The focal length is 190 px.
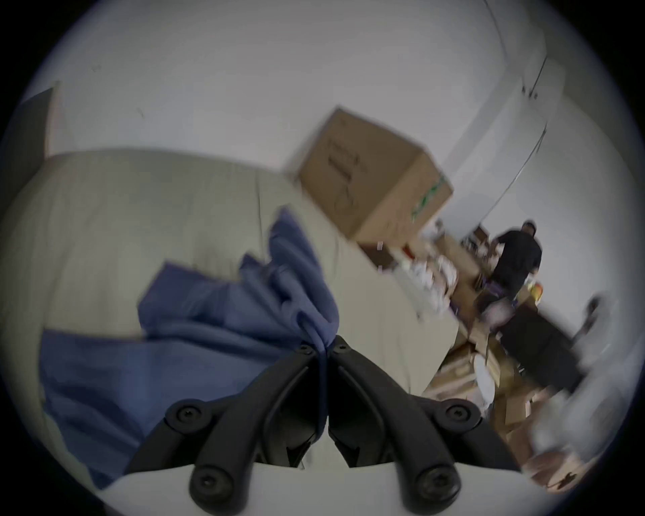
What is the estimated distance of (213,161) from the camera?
702 mm

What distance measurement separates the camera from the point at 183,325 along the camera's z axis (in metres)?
0.23

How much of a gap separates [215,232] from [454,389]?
135.0 cm

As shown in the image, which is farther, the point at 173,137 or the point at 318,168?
the point at 318,168

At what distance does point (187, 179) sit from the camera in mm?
516

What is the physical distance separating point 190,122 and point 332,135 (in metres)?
0.69

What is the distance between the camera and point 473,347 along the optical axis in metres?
0.84

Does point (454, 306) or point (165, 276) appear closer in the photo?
point (165, 276)

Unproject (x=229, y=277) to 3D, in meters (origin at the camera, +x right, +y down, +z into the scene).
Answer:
(-0.195, 0.039, 0.370)

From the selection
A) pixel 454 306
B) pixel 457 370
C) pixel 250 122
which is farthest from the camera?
pixel 454 306

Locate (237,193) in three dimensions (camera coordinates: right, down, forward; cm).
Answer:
(-30.5, -23.3, 61.2)

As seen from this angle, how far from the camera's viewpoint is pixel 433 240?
152.9 cm

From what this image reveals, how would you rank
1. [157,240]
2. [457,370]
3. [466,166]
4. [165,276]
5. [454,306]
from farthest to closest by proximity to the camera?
1. [466,166]
2. [454,306]
3. [457,370]
4. [157,240]
5. [165,276]

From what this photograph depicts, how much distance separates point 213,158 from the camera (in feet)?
2.37

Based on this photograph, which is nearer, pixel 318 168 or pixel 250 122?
pixel 250 122

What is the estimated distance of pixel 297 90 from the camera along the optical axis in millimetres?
684

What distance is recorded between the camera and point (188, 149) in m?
0.65

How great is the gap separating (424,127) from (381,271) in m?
1.28

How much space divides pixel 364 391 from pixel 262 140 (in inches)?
41.48

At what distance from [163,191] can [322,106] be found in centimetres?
86.1

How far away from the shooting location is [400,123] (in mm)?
1056

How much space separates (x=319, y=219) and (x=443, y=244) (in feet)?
3.95

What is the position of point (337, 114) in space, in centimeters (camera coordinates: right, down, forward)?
(7.6, -76.6, 82.7)
